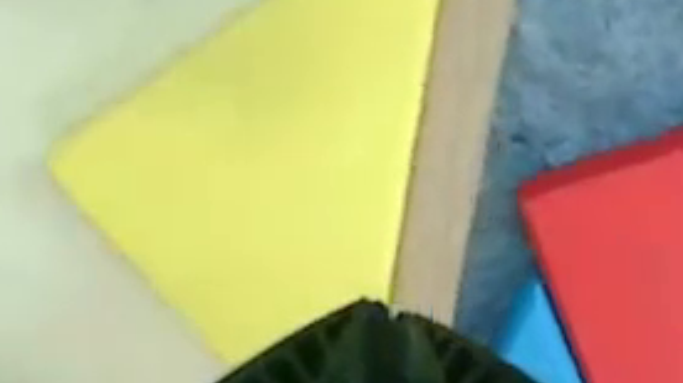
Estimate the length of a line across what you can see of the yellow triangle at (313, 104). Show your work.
Actual span ~ 3.7 cm
Endpoints: (246, 10), (399, 223)
Span in the image = sqrt((399 - 246)**2 + (223 - 10)**2) = 262 px
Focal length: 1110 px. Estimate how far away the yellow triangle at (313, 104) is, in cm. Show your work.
Distance = focal length * actual span / span in the image = 1110 * 3.7 / 262 = 15.7 cm
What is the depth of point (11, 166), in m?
0.16
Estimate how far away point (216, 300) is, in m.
0.16
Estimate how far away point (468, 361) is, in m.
0.11
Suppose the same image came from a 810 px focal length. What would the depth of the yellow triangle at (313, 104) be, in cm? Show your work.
Distance = focal length * actual span / span in the image = 810 * 3.7 / 262 = 11.4 cm
